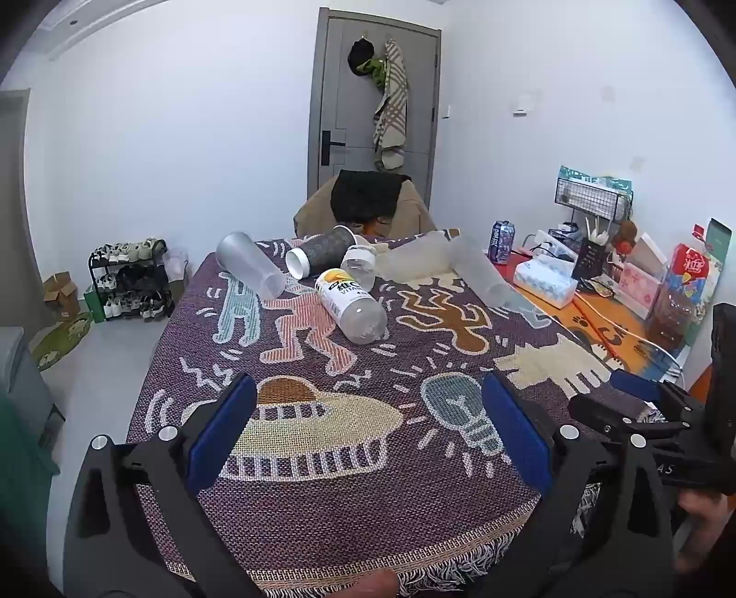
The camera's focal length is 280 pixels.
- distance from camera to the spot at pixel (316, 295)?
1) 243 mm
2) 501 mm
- 2)
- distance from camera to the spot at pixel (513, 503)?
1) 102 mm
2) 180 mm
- 2)
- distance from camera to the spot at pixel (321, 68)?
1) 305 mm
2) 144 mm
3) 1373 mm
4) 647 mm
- 3)
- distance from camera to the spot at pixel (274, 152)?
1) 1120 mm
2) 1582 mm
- 2)
